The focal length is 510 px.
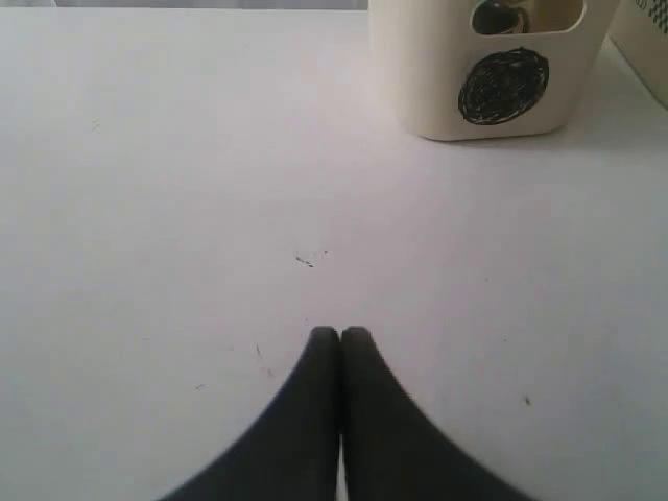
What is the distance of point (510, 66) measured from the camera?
380mm

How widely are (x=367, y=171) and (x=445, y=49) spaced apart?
4.15 inches

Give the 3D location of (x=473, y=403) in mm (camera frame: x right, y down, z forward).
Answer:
(71, 88, 259)

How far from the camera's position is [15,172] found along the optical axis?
40.8 cm

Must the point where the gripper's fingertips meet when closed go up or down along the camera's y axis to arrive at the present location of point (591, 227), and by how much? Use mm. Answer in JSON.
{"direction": "up", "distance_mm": 32}

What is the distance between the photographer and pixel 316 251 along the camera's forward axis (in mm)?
341

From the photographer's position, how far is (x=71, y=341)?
0.289 meters

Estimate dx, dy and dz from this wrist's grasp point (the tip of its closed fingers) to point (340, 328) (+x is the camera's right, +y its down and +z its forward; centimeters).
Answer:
(0.3, 2.6, 17.4)

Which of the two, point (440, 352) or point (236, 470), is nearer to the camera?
point (236, 470)

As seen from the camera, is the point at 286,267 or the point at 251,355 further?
the point at 286,267

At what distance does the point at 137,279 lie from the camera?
323mm

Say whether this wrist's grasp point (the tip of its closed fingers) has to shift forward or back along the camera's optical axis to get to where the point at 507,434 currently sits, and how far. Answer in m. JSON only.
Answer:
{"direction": "forward", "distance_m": 0.128}

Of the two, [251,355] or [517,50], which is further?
[517,50]

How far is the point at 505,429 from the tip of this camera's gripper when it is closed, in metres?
0.167

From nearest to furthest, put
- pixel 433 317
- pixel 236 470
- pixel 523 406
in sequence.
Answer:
pixel 236 470
pixel 523 406
pixel 433 317

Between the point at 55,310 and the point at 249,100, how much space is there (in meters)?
0.267

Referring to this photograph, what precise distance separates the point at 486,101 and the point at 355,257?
16.9cm

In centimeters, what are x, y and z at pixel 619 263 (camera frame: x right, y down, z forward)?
(18.4, 2.3, 33.2)

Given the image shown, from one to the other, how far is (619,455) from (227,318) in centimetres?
21.0

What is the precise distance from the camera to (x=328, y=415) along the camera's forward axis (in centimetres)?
8.1

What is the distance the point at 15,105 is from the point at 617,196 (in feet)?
1.729

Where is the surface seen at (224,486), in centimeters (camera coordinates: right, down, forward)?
(-1.3, 3.1, 6.1)

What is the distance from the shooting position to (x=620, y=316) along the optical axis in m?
0.301

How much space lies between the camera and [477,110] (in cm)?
40.4

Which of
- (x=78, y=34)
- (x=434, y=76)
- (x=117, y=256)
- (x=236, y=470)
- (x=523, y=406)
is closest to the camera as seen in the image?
(x=236, y=470)

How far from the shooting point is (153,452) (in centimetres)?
24.3

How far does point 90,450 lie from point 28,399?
0.158 feet
